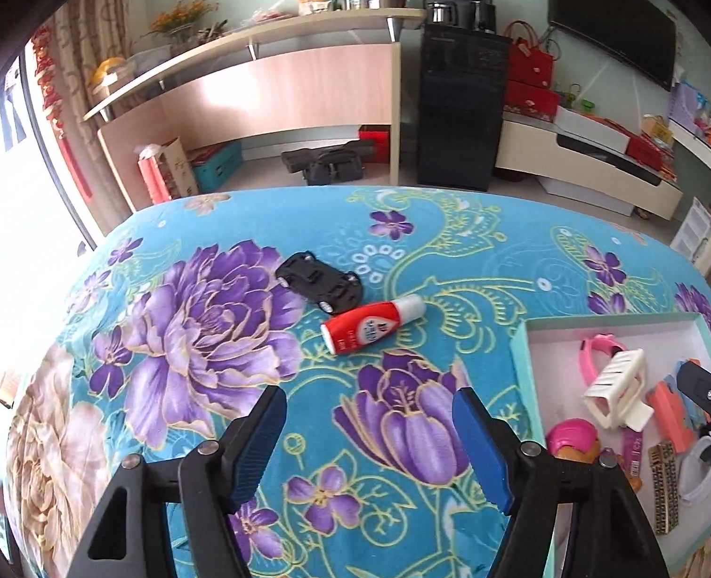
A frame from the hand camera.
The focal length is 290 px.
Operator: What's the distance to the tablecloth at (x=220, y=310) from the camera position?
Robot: 232 millimeters
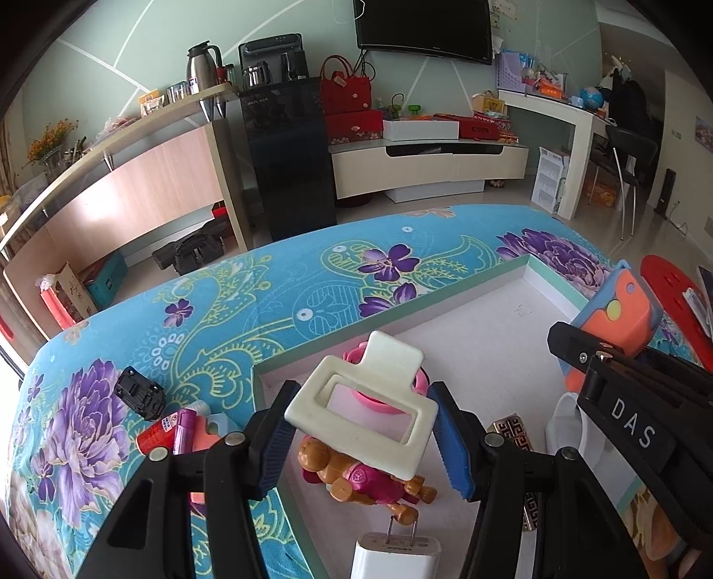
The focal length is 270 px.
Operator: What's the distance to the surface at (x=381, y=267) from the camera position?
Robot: 290 millimeters
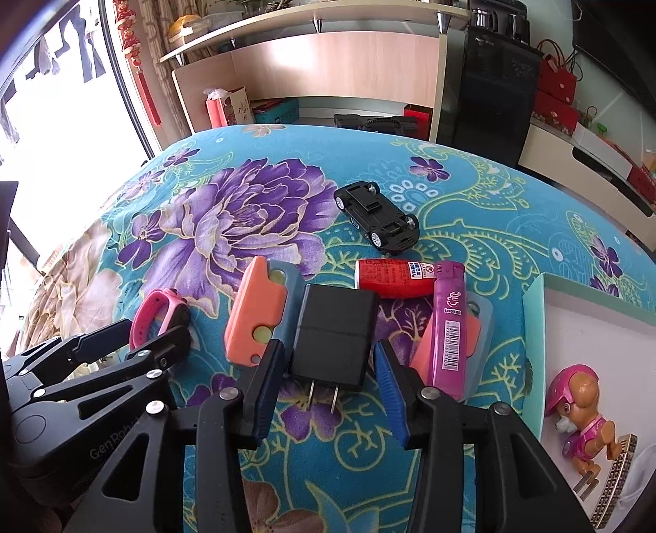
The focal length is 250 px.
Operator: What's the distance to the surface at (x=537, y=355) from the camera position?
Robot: 103 millimeters
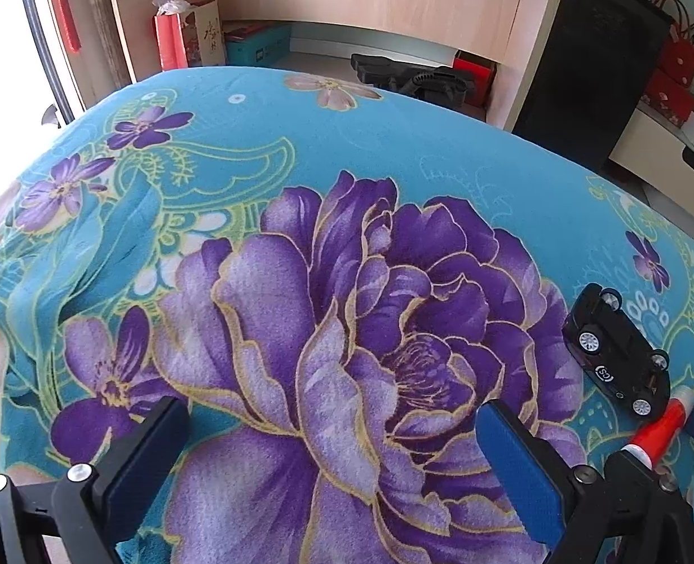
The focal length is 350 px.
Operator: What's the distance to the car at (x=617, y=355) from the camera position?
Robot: 114 millimeters
